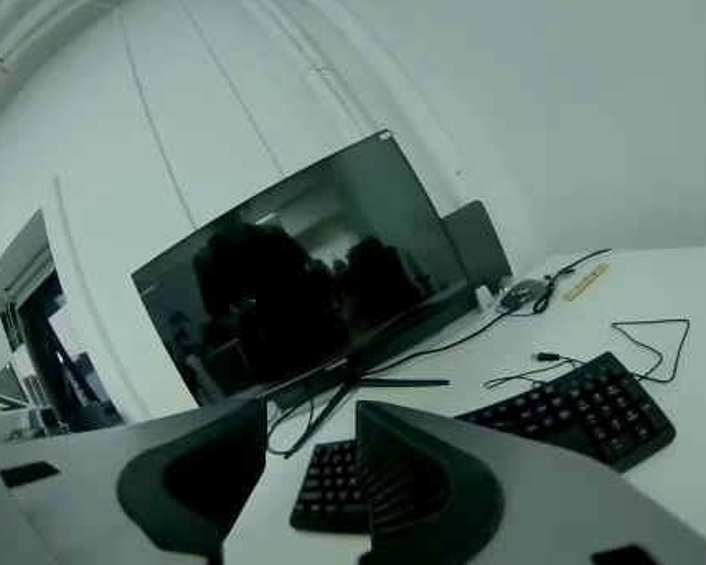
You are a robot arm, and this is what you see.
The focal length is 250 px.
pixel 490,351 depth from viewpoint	17.7 inches
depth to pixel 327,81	23.6 inches
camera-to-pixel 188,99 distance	24.0 inches
